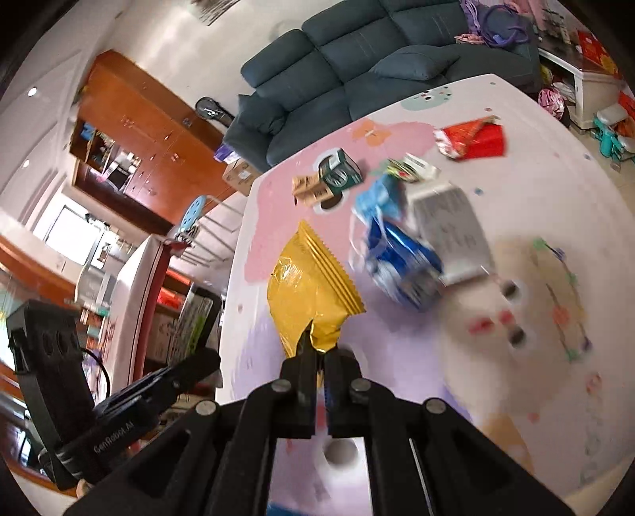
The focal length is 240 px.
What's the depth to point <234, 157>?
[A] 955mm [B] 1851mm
B
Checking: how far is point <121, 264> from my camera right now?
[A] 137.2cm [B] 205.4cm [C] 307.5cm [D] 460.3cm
C
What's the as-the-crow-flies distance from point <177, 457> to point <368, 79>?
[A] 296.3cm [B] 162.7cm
B
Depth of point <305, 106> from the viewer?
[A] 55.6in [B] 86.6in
A
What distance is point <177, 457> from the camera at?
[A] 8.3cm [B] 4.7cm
B
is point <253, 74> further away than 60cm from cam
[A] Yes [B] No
A
